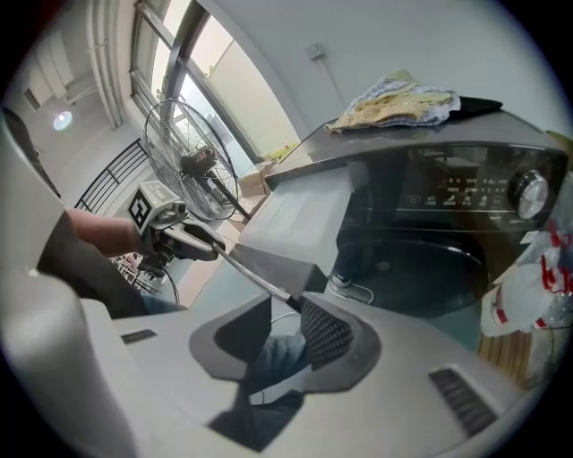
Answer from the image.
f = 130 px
How much more distant than the point at <376, 164> is the point at <199, 255>? (Unit: metres) Return JSON.
Answer: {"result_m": 0.06}
The point at <190, 286> nearer to the lens than the point at <288, 131>? Return JSON.
Answer: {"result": false}
Of the two, the point at <276, 131> and the point at <375, 131>, which one is farther back? Return JSON.
Answer: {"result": "point at <276, 131>"}
